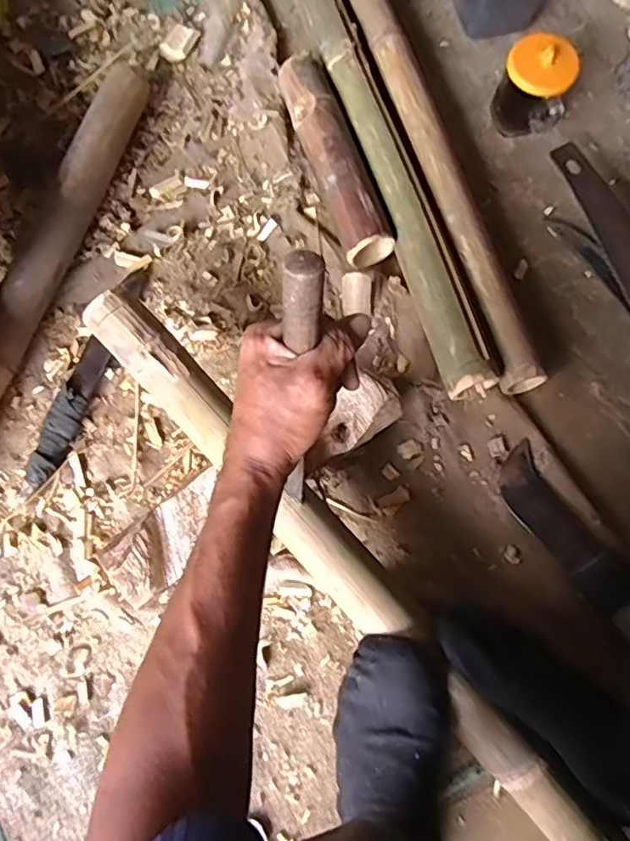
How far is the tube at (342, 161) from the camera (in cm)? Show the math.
Edge pixels: (290, 56), (376, 265)
True span ≈ 26.8 cm
Span in the image = √((376 − 290)² + (265 − 56)²) = 226 px
Focal length ≈ 580 px
Distance from the camera = focal length × true span ÷ span in the image = 580 × 26.8 ÷ 226 = 68.8 cm
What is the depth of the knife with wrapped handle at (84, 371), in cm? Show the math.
Edge pixels: (132, 273), (33, 491)
True span ≈ 26.1 cm
Span in the image = √((132 − 33)² + (491 − 273)²) = 239 px
Distance from the camera = focal length × true span ÷ span in the image = 580 × 26.1 ÷ 239 = 63.3 cm
